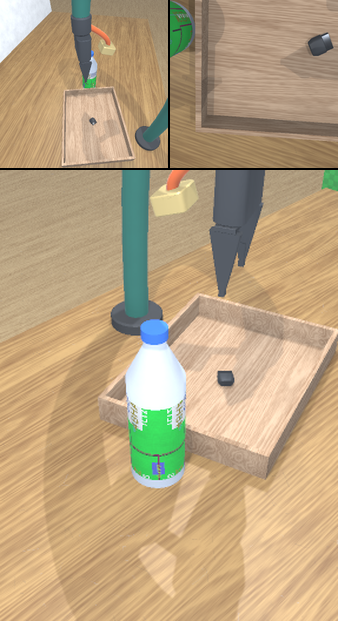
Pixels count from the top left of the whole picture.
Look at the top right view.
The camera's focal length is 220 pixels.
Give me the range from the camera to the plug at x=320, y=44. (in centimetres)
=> 28.5 centimetres
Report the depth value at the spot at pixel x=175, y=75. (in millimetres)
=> 316 millimetres
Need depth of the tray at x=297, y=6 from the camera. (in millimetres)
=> 282 millimetres
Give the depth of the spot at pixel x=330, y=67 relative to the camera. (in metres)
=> 0.308 metres
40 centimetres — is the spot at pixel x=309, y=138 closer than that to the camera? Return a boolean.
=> true
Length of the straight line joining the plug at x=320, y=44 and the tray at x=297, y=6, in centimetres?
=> 5.8 centimetres
